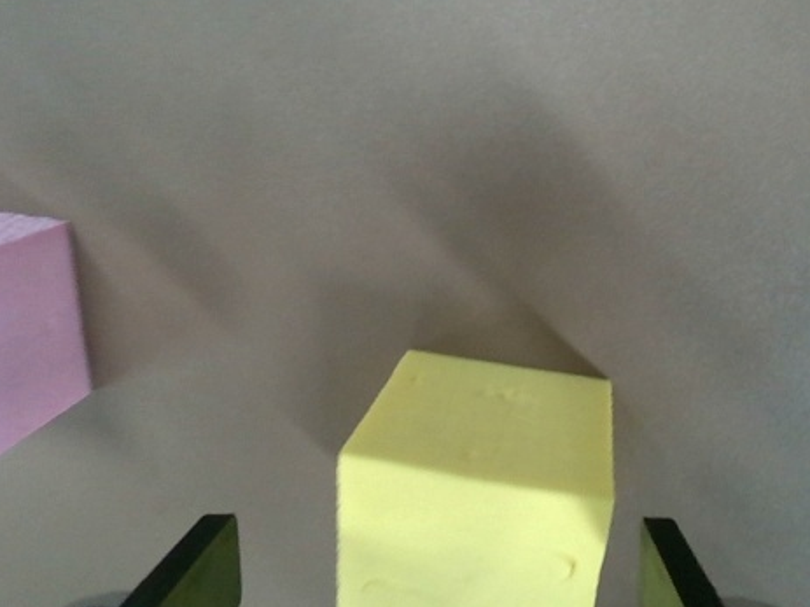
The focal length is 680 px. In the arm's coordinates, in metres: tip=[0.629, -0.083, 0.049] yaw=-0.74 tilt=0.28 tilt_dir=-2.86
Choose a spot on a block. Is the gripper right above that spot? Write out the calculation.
Block: pixel (473, 515)
Going straight down, the gripper lands at: (438, 555)
Error right in the picture ≈ 0.010 m
Error up in the picture ≈ 0.017 m
Picture right, in the arm's axes = (cos(yaw), sin(yaw)) = (cos(-0.74), sin(-0.74)) = (0.738, -0.674)
Picture up, in the arm's axes = (-sin(yaw), cos(yaw)) = (0.674, 0.738)
Move = error right * picture right + error up * picture up = 0.010 * (0.738, -0.674) + 0.017 * (0.674, 0.738) = (0.019, 0.006) m
New position = tip + move = (0.629, -0.083) + (0.019, 0.006) = (0.648, -0.077) m
Distance to move = sqrt(0.019^2 + 0.006^2) = 0.01992 m
Lined up (within 0.02 m)? 0.01992 < 0.02, so yes
